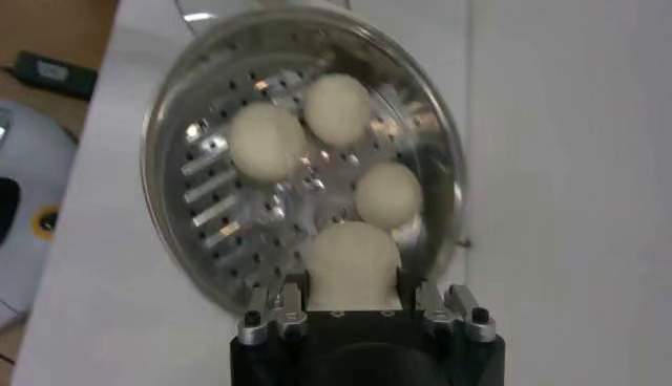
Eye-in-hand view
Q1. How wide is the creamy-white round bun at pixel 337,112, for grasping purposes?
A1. about 6.7 centimetres

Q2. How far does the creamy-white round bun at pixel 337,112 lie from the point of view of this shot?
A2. about 34.4 centimetres

